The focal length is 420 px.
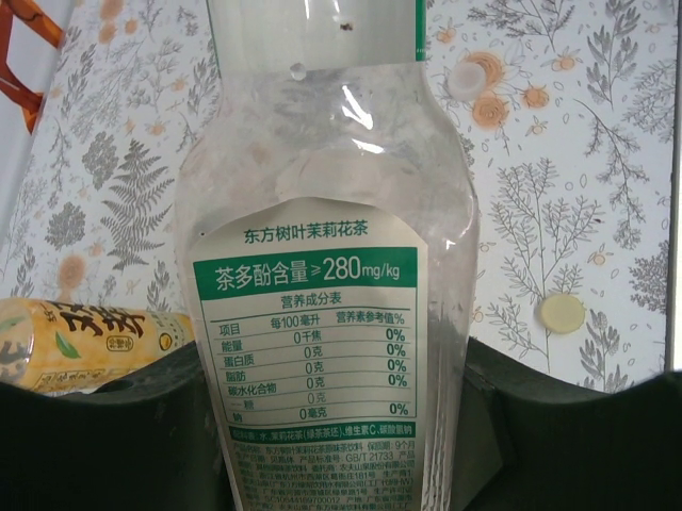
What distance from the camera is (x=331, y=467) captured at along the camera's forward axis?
8.3cm

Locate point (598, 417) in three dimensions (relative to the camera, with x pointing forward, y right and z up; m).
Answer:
(0.046, 0.029, -0.018)

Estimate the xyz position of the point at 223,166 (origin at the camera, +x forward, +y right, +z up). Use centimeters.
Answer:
(7.2, -2.0, 1.6)

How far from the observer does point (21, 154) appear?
570mm

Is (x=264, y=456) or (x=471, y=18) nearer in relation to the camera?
(x=264, y=456)

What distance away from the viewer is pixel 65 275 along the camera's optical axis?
1.581 ft

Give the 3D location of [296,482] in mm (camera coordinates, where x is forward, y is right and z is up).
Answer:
(85, -8, -46)

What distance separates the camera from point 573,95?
345 mm

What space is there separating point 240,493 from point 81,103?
23.50 inches

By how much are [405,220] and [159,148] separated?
0.472m

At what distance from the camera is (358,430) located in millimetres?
81

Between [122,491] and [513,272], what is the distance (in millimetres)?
327

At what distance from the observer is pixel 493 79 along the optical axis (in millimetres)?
369

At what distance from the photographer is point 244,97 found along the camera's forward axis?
0.072 m

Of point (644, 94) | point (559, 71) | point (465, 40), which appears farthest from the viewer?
point (465, 40)

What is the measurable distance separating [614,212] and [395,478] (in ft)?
1.044

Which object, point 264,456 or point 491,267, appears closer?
point 264,456

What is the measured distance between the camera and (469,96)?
37.3cm

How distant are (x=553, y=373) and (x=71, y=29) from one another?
0.717 m

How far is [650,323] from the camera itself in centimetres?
29.7

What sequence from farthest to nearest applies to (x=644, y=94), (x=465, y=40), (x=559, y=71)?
(x=465, y=40) → (x=559, y=71) → (x=644, y=94)

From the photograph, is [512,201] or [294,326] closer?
[294,326]

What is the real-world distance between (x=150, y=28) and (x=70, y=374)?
449 mm
